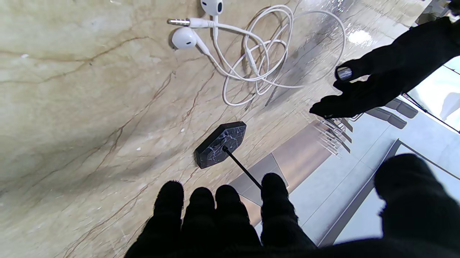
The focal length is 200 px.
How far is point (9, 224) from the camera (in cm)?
15.5
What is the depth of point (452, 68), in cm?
341.2
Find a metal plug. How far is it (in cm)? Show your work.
Position in the image: (177, 22)
Endpoints: (166, 22), (190, 22)
Size in pixels = 190 - 166 = 24 px
Real size: about 1.7 cm
Depth = focal length * real size / size in pixels = 200 * 1.7 / 24 = 14.2 cm
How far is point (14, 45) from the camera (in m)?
0.09
